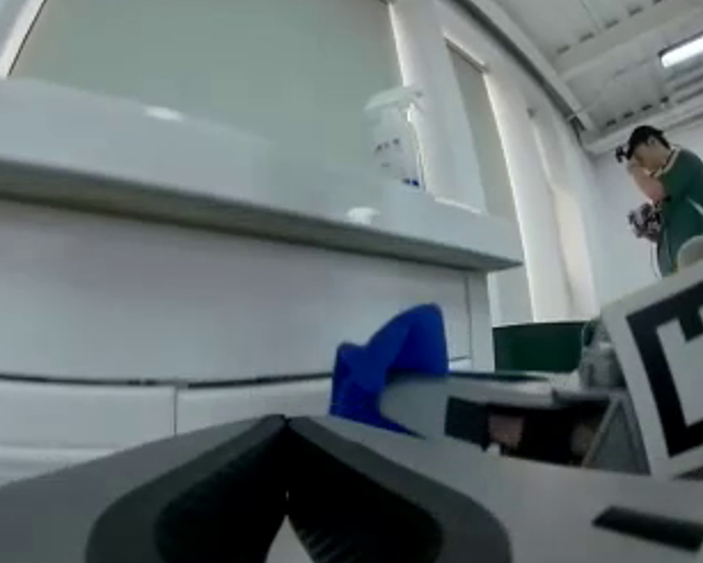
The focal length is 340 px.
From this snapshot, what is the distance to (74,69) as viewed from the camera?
0.627m

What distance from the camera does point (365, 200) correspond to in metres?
0.235

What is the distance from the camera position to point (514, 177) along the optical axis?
7.386 ft

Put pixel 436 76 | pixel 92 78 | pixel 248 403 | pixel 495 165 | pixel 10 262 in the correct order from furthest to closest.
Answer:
1. pixel 495 165
2. pixel 436 76
3. pixel 92 78
4. pixel 248 403
5. pixel 10 262

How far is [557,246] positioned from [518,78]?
4.651 feet

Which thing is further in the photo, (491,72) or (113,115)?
(491,72)

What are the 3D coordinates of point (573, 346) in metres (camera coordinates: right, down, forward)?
(0.452, 0.135, 0.665)

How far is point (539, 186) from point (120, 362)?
288.3 cm

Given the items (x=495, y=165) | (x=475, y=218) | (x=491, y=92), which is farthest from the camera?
(x=491, y=92)

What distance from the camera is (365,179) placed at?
240mm

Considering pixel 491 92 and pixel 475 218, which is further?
pixel 491 92

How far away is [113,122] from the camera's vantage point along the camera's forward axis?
13.2 centimetres

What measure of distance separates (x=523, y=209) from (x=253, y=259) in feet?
7.906

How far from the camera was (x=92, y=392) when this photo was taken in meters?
0.143

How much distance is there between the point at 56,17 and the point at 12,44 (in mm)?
171

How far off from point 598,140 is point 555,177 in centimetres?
129.1

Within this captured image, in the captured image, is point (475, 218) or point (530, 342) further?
point (530, 342)

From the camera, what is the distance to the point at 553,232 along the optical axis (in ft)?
7.951

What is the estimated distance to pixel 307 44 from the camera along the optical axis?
1.218m

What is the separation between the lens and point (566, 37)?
2418mm

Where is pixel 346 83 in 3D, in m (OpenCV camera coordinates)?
(0.003, -0.831, 1.329)

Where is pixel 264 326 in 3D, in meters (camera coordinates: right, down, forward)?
(-0.055, 0.029, 0.215)

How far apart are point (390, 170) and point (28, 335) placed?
15.74 inches
